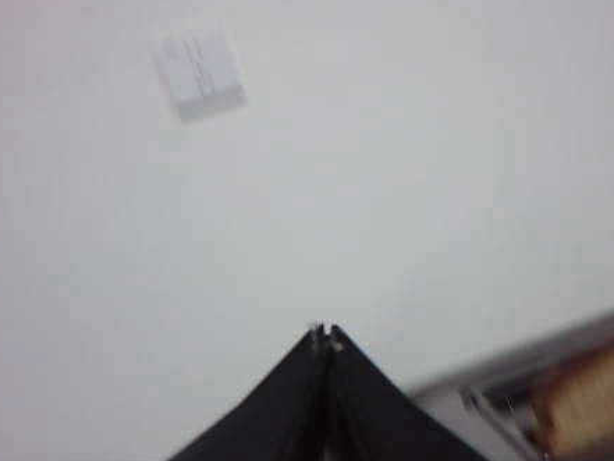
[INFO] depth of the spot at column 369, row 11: 82 centimetres
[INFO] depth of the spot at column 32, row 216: 77 centimetres
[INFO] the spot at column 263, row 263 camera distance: 83 centimetres
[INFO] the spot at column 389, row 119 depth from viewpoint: 84 centimetres
